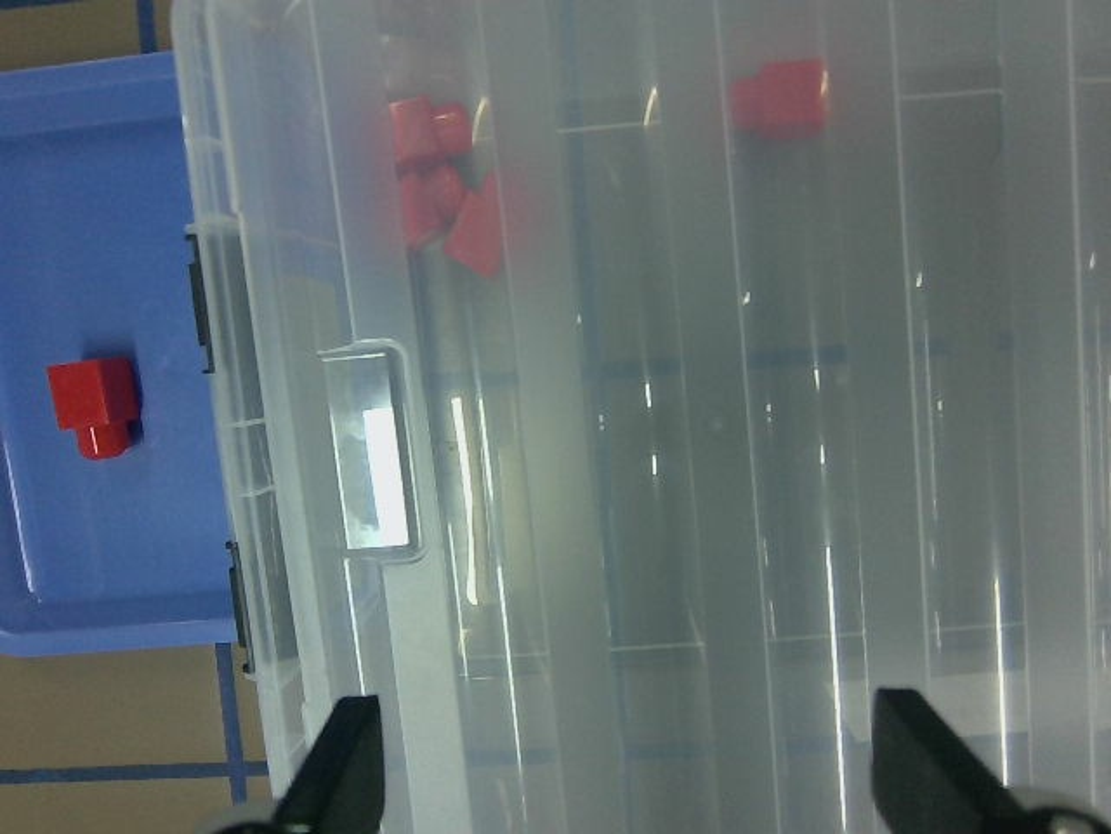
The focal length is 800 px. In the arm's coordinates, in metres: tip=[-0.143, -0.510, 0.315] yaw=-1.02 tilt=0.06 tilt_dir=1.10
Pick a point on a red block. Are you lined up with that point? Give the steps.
Red block: at (94, 390)
Where the gripper would land: (601, 485)
Error right in the image ~ -0.282 m
Error up in the image ~ 0.061 m
Image right, in the arm's axes = (cos(yaw), sin(yaw)) = (cos(-1.02), sin(-1.02)) = (0.523, -0.852)
Image up, in the arm's axes = (-sin(yaw), cos(yaw)) = (0.852, 0.523)
Move = error right * image right + error up * image up = -0.282 * (0.523, -0.852) + 0.061 * (0.852, 0.523) = (-0.096, 0.272) m
Goal = tip + move = (-0.143, -0.510) + (-0.096, 0.272) = (-0.239, -0.238) m
Length of the move = sqrt((-0.096)**2 + 0.272**2) = 0.288 m
Lined up (within 0.02 m)? 0.288 >= 0.02, so no
